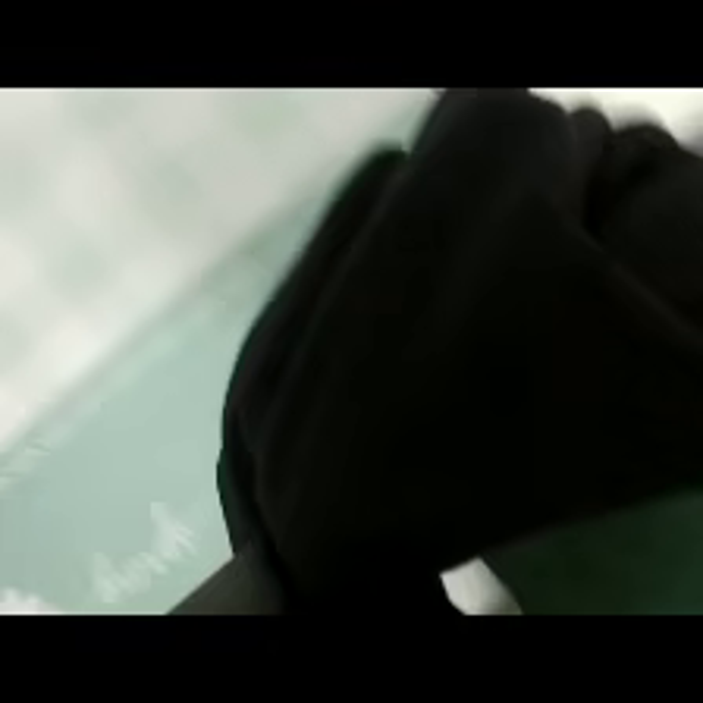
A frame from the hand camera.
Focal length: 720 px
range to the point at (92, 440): 54 cm.
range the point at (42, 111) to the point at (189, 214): 13 cm.
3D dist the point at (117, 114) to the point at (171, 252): 10 cm.
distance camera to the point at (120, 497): 55 cm.
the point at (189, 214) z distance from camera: 50 cm.
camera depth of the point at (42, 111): 51 cm.
